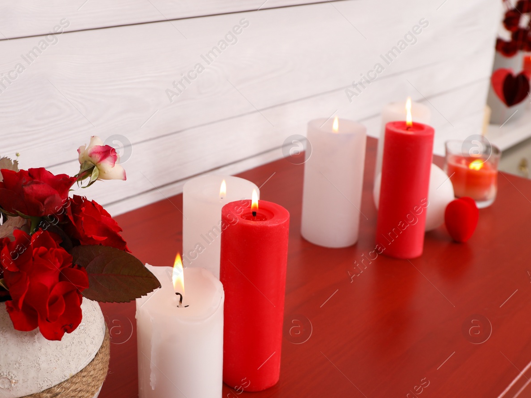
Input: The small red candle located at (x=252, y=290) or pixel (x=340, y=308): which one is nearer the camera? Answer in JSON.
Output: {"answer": "small red candle located at (x=252, y=290)"}
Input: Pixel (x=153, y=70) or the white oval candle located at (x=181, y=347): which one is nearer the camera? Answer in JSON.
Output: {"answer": "white oval candle located at (x=181, y=347)"}
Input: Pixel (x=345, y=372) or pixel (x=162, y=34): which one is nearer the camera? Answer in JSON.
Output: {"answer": "pixel (x=345, y=372)"}
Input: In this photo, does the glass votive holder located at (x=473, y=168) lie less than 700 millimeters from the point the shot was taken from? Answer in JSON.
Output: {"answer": false}
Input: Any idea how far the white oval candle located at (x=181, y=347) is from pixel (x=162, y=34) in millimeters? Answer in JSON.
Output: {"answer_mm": 495}
